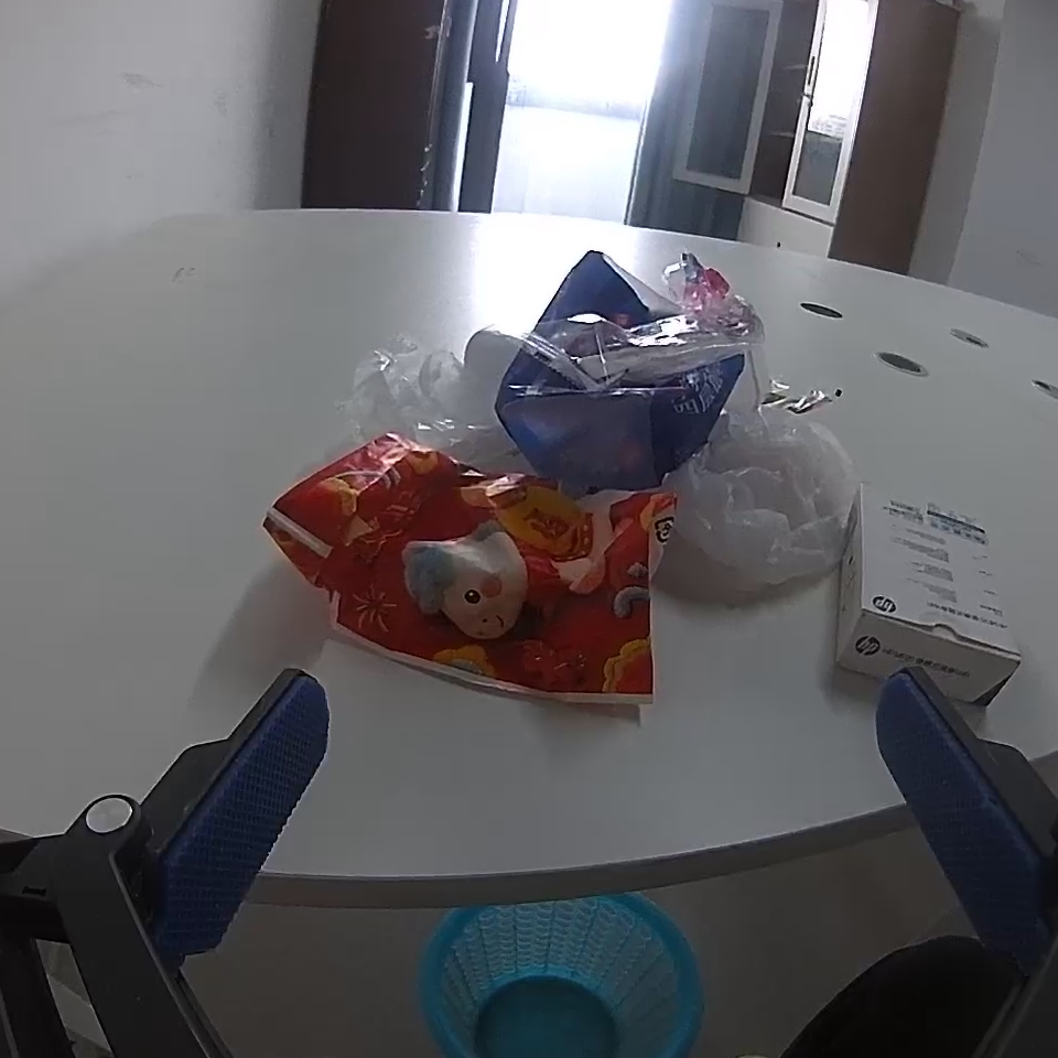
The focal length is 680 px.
- To get to the white HP box at pixel column 925, row 597, must the blue torn bag at pixel column 616, row 401 move right or left in the picture?
- Right
- Given the white HP box at pixel column 925, row 597, is the crumpled white plastic bag at pixel column 756, row 499 left or right of it in the image?
- Left
- Measured against the red printed wrapper at pixel column 471, row 579, does the white HP box at pixel column 925, row 597 sit left or right in the frame?
- Right
- From what you can see on screen, is the white HP box at pixel column 925, row 597 up or down from the blue torn bag at pixel column 616, row 401?
- Down
- To get to the red printed wrapper at pixel column 471, row 579, does the blue torn bag at pixel column 616, row 401 need to travel up or down in the frame?
- Down
